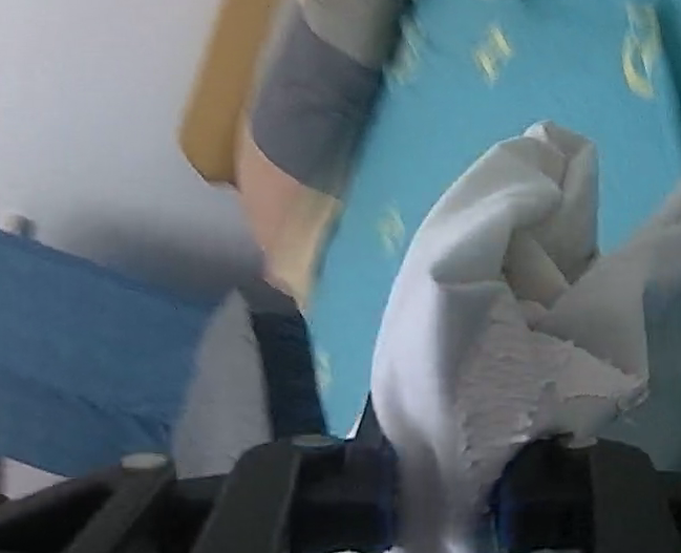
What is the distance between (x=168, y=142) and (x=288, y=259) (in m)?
0.55

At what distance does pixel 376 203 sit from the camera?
0.80 metres

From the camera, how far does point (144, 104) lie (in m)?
1.34

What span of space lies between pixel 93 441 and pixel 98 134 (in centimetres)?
69.7

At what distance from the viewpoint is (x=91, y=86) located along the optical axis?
51.36 inches

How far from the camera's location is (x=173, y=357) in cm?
140.1

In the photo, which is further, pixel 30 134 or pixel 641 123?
pixel 30 134

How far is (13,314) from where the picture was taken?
1.37m

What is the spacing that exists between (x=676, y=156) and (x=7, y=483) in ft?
6.62

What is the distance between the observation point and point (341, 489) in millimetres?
96

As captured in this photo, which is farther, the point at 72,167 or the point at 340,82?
the point at 72,167

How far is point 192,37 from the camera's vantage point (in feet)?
4.16

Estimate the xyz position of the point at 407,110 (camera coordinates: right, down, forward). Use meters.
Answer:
(0.067, -0.167, 0.776)

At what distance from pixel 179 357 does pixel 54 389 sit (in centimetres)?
33.8

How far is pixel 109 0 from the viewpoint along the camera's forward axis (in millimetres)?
1214

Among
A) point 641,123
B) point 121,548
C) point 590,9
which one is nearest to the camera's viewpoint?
point 121,548

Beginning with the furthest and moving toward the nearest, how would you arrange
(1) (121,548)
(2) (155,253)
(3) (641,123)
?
(2) (155,253) > (3) (641,123) > (1) (121,548)

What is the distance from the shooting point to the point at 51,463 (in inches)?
69.08

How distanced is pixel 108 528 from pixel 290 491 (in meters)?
0.02

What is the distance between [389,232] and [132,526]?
67.6 cm

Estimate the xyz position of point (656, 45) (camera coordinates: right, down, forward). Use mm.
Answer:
(179, -132, 408)

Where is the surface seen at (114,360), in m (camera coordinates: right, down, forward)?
(-0.425, 0.159, 1.425)

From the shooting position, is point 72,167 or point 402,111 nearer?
point 402,111
